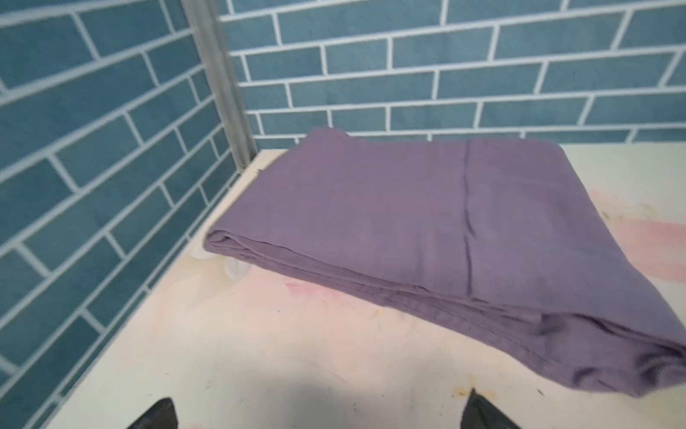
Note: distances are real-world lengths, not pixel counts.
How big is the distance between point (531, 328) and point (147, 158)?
40.7 cm

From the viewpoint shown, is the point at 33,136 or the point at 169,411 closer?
the point at 169,411

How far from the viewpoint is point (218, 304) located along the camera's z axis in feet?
0.805

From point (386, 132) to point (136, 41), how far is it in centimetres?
33.1

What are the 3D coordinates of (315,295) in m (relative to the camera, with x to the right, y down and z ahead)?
(-0.024, 0.065, 0.243)

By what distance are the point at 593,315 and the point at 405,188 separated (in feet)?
0.632

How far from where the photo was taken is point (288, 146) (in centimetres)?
50.5

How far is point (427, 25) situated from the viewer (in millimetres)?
371

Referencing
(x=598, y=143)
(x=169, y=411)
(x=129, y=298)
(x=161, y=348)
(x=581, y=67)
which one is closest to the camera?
(x=169, y=411)

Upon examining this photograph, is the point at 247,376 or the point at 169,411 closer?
the point at 169,411

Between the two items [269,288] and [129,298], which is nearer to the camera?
[269,288]

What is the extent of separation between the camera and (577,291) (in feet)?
0.706

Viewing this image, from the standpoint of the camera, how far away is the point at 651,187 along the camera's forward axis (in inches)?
12.46

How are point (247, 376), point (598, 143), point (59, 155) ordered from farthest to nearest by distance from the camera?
point (598, 143) > point (59, 155) > point (247, 376)

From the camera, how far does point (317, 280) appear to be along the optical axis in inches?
10.01

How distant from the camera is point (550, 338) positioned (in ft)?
0.663

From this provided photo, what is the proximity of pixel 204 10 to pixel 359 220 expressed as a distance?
348 millimetres

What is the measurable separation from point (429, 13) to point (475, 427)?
1.318 ft

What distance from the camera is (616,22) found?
342 mm

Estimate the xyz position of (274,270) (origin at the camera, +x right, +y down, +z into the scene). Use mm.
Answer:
(-65, 50, 267)

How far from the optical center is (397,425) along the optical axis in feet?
0.562

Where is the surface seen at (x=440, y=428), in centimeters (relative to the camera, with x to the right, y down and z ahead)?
(5.6, 11.8, 17.0)

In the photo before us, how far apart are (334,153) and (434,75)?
16.1 centimetres
